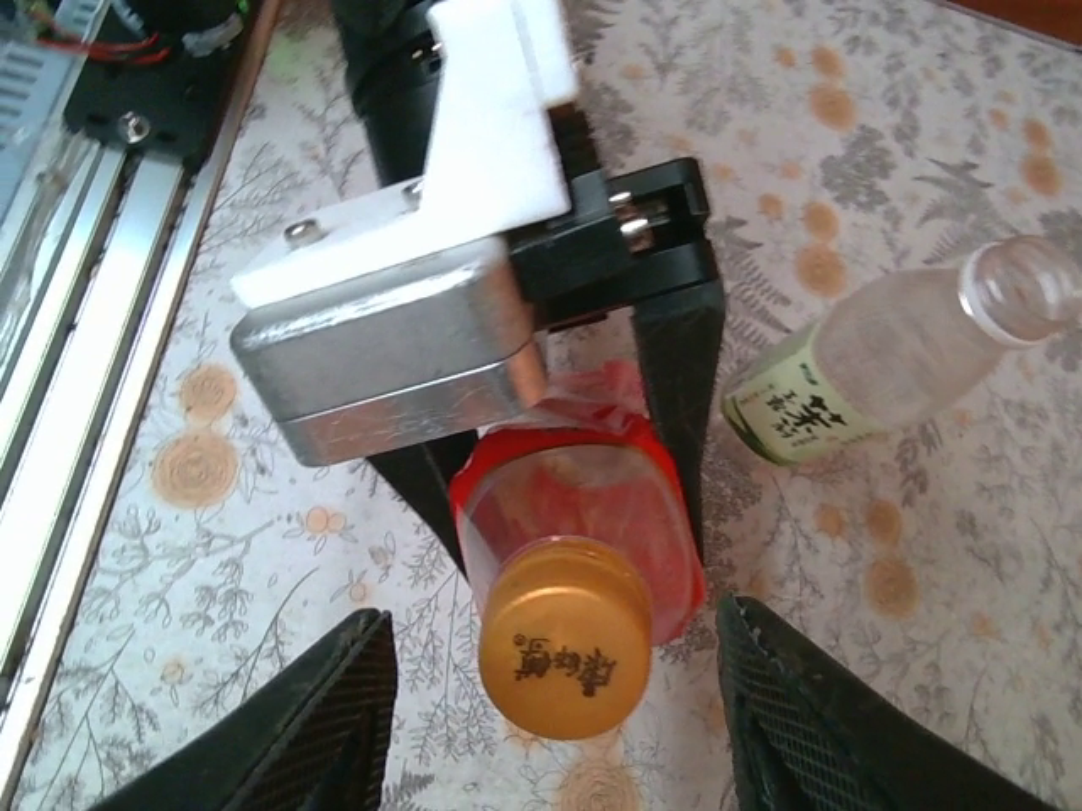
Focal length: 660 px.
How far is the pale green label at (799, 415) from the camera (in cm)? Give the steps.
Actual size ≈ 5.8 cm
Opposite edges: (761, 356), (823, 453)
Apparent size = sqrt((823 - 761)^2 + (453 - 356)^2) = 115 px
Depth = focal length * actual size / apparent size = 660 * 5.8 / 115 = 33.3 cm
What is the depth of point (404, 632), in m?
0.333
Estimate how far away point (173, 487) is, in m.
0.325
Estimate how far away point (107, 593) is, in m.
0.306
